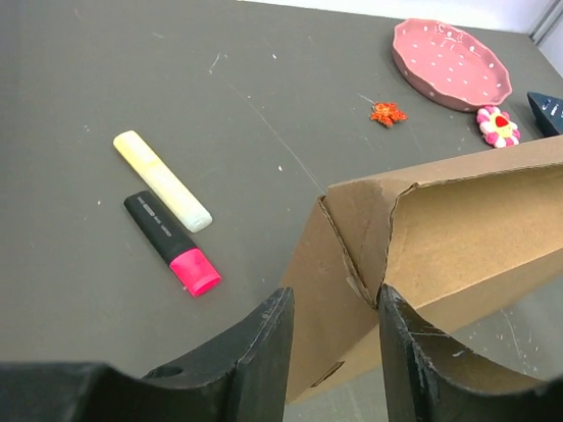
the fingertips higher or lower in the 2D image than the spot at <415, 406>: higher
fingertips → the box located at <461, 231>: 7.8 cm
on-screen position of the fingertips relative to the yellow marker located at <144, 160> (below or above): below
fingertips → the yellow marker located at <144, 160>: 27.7 cm
